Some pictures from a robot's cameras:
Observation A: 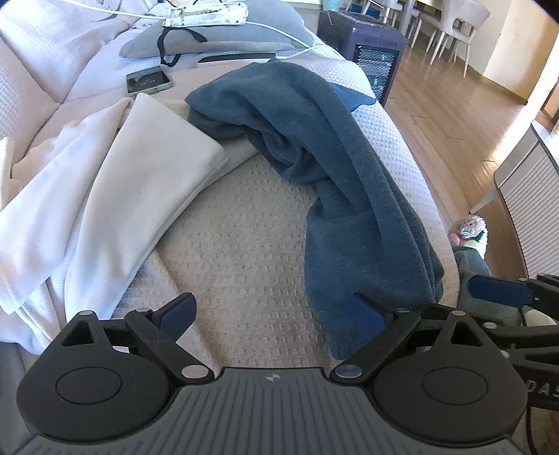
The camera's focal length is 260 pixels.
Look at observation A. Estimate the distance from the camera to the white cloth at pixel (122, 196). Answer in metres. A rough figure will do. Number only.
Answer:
0.20
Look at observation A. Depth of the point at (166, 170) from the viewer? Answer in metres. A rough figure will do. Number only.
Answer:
0.21
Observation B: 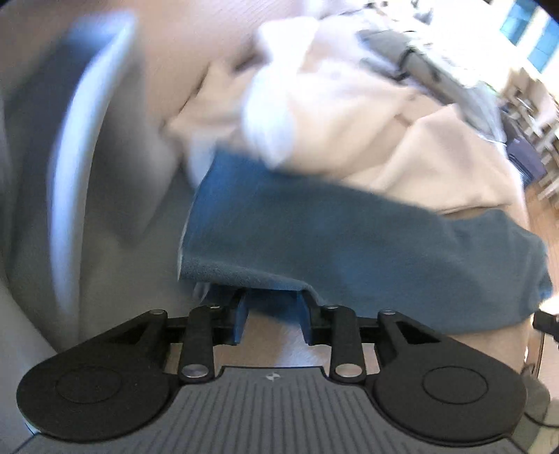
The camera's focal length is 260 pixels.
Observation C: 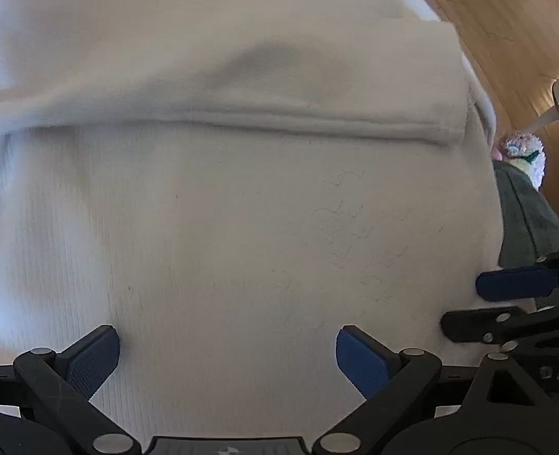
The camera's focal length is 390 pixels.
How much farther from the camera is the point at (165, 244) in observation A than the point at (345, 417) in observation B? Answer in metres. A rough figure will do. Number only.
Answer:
0.18
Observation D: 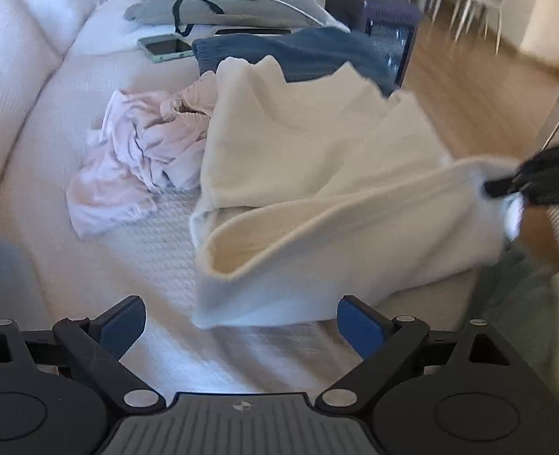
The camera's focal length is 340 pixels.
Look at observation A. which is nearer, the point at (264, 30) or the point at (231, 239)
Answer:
point at (231, 239)
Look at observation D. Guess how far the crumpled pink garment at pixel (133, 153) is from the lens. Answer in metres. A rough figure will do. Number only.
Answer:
0.33
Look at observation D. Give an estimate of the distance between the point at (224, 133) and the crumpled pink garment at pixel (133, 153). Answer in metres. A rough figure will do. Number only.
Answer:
0.11
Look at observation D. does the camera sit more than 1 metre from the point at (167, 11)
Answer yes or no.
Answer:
no
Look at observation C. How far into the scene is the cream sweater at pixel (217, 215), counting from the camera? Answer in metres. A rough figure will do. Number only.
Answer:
0.18
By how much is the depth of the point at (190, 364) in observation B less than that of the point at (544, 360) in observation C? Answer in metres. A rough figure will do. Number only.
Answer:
0.05
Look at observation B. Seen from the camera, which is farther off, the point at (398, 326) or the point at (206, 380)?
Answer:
point at (398, 326)
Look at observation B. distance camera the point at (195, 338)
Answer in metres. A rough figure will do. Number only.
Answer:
0.08
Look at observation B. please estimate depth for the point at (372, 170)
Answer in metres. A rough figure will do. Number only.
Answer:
0.25
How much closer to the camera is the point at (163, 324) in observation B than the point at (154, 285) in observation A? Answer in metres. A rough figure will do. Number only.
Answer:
0.13
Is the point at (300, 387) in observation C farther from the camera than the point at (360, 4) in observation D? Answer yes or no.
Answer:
no
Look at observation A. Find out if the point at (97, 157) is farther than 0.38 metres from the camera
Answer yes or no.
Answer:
no
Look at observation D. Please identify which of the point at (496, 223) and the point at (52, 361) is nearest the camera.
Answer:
point at (52, 361)
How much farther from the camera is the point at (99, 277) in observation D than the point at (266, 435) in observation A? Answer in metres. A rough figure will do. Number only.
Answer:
0.24
